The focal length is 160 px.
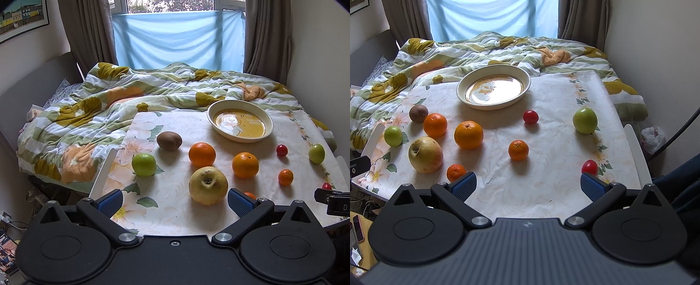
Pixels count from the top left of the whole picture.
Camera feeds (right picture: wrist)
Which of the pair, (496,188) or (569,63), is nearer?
(496,188)

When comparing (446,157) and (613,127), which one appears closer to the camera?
(446,157)

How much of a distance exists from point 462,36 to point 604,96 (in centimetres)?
158.6

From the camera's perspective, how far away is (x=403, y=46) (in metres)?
0.848

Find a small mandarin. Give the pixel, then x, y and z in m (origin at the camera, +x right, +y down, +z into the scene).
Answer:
[456, 172], at (-0.118, 0.062, 0.250)

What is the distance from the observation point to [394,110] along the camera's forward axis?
68.5 centimetres

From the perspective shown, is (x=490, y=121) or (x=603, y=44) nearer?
(x=490, y=121)

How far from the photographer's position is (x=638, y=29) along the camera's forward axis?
2.216 feet

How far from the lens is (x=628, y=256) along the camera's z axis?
0.033 m

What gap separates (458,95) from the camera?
369 mm

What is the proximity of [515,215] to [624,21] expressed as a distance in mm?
1299

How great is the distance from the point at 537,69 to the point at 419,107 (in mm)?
668

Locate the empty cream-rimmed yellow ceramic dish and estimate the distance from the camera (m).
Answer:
[494, 87], 0.432 m

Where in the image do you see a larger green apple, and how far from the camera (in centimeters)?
[584,120], 30.8 centimeters

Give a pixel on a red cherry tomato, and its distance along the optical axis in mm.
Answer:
(530, 117), 341 mm

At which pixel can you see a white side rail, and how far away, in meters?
(634, 149), 0.280 meters

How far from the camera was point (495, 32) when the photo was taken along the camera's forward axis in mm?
1218

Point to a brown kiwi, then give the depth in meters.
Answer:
[418,113], 0.335 meters

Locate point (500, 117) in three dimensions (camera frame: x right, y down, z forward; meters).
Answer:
(-0.060, -0.041, 0.367)

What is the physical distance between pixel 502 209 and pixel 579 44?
1.310 meters

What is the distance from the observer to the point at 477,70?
44.8 cm

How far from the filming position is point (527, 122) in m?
0.350

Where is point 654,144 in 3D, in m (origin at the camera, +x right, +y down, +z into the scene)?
(0.638, 0.043, 0.631)
